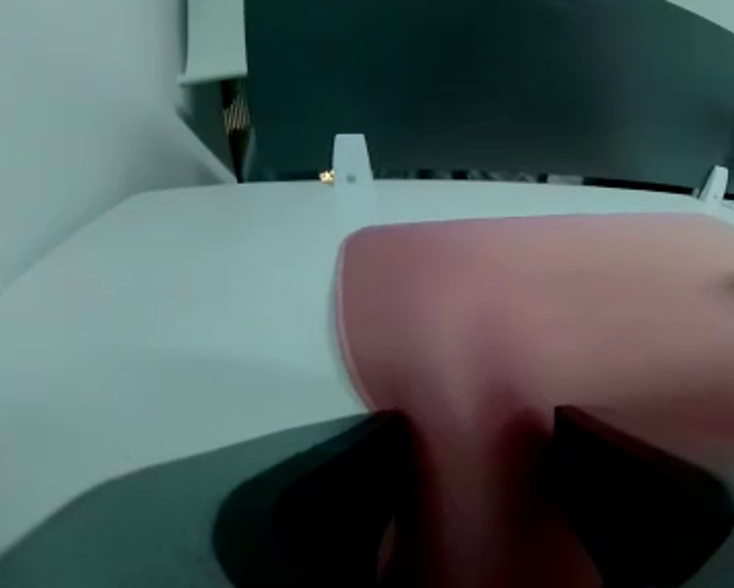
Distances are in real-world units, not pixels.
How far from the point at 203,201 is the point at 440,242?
0.968 feet

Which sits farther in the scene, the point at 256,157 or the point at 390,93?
the point at 256,157

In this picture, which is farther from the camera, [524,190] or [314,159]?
[314,159]

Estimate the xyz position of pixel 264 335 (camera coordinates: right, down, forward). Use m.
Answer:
(-0.055, 0.022, 0.176)

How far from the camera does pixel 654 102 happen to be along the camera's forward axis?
0.218 metres

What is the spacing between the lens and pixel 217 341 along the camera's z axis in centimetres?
17.6

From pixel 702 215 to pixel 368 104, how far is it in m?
0.432

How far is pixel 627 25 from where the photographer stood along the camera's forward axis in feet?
0.582

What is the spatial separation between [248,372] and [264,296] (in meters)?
0.061

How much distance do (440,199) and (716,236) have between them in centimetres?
26.7

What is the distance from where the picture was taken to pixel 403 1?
0.738ft

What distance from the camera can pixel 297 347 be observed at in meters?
0.164

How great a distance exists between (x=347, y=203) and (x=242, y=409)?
0.223m

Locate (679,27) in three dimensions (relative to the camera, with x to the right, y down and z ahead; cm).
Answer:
(32.4, -30.8, 15.3)

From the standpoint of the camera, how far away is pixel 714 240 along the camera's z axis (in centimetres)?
14.1

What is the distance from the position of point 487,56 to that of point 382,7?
0.115 metres

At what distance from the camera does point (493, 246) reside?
169 mm

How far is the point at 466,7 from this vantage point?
0.216 m

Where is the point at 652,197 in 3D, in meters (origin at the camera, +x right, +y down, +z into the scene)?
(0.368, -0.127, 0.280)

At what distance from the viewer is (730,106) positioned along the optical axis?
0.178 meters

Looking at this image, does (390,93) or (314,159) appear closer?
(390,93)
